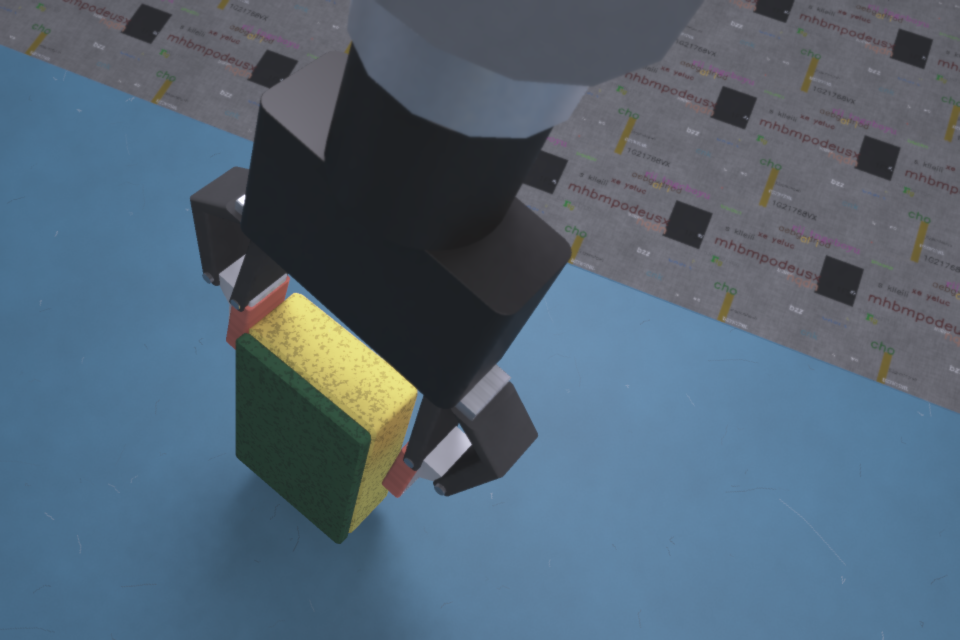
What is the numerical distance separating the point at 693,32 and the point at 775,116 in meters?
0.212

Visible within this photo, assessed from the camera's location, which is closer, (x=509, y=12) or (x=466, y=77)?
(x=509, y=12)

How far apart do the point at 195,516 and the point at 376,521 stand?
8.7 cm

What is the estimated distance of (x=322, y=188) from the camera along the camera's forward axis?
0.278 metres

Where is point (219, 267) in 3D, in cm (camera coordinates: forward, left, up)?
(37.0, 9.8, 2.0)

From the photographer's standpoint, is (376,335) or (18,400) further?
(18,400)

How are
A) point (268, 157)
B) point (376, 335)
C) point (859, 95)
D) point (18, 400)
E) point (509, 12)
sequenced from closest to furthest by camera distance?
1. point (509, 12)
2. point (268, 157)
3. point (376, 335)
4. point (18, 400)
5. point (859, 95)

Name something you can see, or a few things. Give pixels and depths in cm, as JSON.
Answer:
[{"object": "sponge", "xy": [318, 415], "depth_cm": 37.4}]

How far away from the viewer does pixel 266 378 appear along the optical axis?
0.384 m

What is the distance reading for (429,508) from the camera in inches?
18.81

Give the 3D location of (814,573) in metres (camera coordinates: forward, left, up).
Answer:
(0.468, -0.159, -0.120)

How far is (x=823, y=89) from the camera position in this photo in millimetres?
1661

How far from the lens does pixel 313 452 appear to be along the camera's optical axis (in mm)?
399

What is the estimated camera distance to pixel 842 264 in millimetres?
1523

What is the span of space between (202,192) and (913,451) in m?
0.365

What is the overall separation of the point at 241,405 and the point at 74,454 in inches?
4.89

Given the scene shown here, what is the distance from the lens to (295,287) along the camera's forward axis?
0.526m

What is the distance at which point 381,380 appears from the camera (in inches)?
15.04
